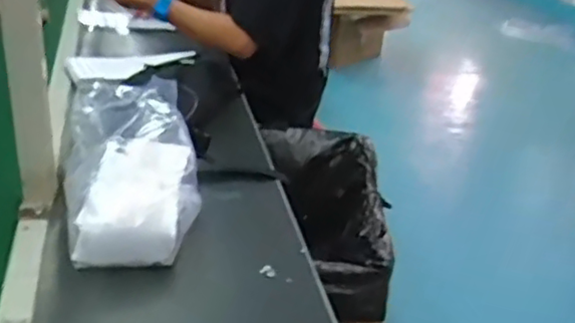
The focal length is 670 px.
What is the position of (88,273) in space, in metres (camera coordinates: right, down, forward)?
(-0.218, 0.123, 0.742)

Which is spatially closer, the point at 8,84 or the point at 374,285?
the point at 8,84

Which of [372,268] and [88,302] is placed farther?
[372,268]

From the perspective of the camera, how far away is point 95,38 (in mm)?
1331

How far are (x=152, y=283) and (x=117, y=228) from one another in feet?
0.255

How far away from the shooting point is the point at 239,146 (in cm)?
103.6

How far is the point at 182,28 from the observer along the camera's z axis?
1349 millimetres

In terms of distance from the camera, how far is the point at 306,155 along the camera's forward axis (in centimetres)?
147.0

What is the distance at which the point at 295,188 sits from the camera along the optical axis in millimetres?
1442

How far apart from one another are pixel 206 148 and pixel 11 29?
0.344 m

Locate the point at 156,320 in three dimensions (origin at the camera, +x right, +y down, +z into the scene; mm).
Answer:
(-144, 174, 739)

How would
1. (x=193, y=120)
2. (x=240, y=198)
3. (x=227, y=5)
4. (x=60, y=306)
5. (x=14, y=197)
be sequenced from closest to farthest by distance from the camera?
(x=60, y=306) → (x=14, y=197) → (x=240, y=198) → (x=193, y=120) → (x=227, y=5)

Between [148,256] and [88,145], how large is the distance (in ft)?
0.865

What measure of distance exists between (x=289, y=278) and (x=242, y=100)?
49.4 centimetres

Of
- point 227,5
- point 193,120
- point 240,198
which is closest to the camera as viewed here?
point 240,198

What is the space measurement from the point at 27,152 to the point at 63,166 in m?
0.085

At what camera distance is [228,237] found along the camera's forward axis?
0.813m

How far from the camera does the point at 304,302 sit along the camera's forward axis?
2.557ft

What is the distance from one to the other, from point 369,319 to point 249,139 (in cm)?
34.7

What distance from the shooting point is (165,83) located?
3.120ft

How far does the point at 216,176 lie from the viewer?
0.963 m

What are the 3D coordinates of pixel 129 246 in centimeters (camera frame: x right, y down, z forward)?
(-17.1, 9.2, 73.4)

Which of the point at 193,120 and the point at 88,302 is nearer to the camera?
the point at 88,302
